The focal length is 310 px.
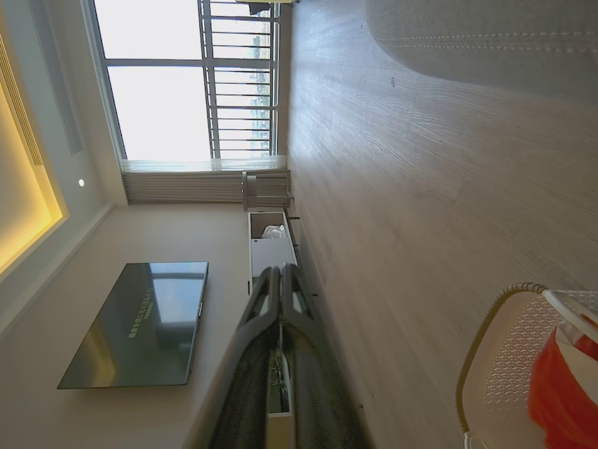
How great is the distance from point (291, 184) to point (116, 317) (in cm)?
195.6

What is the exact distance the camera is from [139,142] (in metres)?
3.463

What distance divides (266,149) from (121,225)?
182.2 cm

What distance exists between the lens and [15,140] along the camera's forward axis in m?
2.473

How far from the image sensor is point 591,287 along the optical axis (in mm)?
453

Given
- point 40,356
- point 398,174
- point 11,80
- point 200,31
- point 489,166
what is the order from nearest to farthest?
point 489,166 → point 398,174 → point 40,356 → point 11,80 → point 200,31

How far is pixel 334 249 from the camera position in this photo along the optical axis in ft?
5.770

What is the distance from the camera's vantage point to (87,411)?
1.637 m

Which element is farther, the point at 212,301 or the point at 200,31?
the point at 200,31

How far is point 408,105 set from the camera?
3.024ft

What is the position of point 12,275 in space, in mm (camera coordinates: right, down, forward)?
(-2346, 423, 2336)

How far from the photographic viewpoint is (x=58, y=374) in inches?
71.71

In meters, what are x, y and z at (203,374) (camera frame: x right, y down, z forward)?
(-0.575, 0.902, 1.820)

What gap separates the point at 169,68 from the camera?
312.9 cm

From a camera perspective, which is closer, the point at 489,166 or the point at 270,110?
the point at 489,166

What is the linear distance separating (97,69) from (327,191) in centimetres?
277.9

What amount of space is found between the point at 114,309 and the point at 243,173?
1726mm

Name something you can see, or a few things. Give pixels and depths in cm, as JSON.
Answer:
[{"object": "television", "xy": [143, 323], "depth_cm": 206.1}, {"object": "low cabinet", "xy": [270, 249], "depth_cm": 219.9}, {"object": "basket", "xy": [504, 349], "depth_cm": 43.9}]
